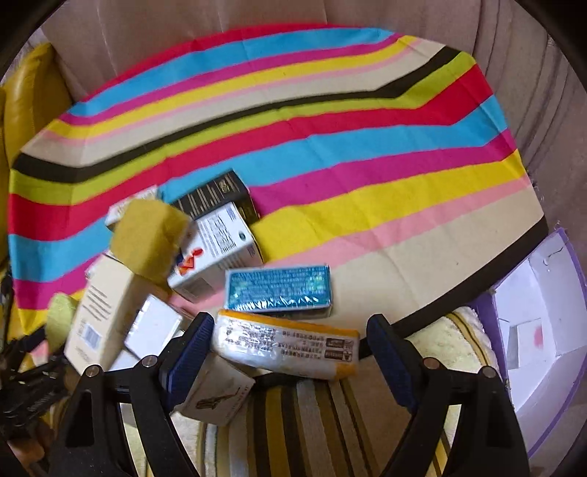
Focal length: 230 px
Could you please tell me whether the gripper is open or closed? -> The gripper is open, with a wide gap between its two dark jaws.
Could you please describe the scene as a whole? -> A black gripper reaches over a brightly striped cloth towards a cluster of small boxes and wrapped packs. A yellow sponge-like block rests among the boxes on the left, and a white container with purple edges sits on the right. Grey-brown draped fabric fills the background.
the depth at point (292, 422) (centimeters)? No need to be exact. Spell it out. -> ten centimetres
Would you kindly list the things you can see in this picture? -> I can see a striped cloth, several small boxes, a yellow sponge-like block, a blue-patterned pack, a clear-wrapped pack with yellow ends, a purple-edged white container and a black gripper.
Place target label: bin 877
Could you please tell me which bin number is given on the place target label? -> The label gives bin 877.
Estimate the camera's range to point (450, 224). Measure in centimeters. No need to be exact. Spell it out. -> nineteen centimetres
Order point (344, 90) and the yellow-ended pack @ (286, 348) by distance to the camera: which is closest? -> the yellow-ended pack @ (286, 348)
